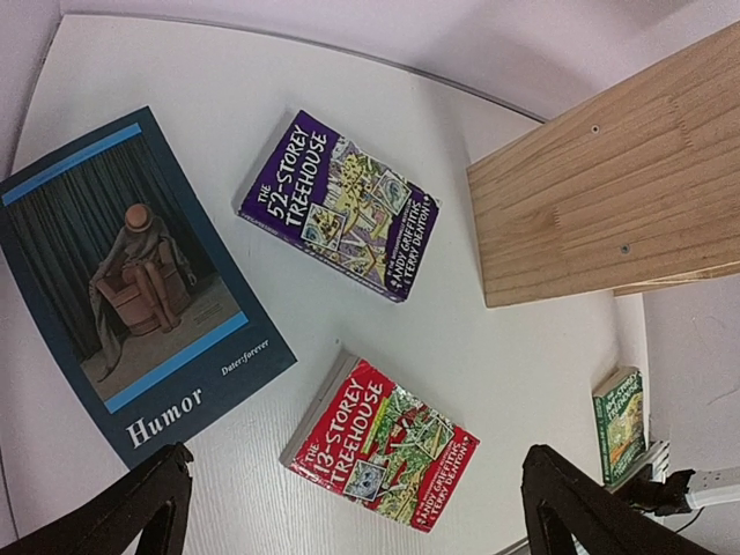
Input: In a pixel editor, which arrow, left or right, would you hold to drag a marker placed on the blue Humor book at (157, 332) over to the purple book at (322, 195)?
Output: right
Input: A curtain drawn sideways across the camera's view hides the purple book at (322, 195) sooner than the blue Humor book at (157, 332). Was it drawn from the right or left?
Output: right
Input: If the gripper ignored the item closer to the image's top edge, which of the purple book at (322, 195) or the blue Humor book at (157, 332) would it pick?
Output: the blue Humor book
